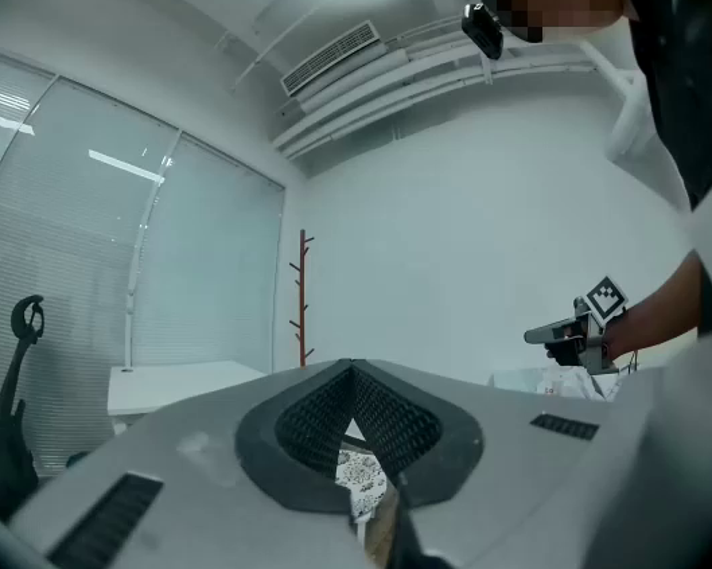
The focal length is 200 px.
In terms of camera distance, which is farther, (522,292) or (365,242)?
(365,242)

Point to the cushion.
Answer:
(357, 467)

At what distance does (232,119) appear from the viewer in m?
1.22

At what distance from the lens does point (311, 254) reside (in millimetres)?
1889

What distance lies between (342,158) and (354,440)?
2589 mm

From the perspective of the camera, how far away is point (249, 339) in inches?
57.83

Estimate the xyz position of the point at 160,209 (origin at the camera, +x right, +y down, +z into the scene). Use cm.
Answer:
(-120.0, -43.3, 88.5)

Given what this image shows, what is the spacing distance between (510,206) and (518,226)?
5.74 inches

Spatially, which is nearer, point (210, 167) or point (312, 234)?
point (210, 167)

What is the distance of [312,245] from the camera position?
1.90 m

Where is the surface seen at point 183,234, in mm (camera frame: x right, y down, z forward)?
(-1109, -297, 1033)

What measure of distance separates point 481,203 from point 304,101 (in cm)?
163.1

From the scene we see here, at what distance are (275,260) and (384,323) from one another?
1.07m

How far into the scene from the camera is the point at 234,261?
4.505 ft

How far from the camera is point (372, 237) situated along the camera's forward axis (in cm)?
158.5

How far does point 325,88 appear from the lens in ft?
3.89

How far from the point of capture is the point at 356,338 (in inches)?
61.63
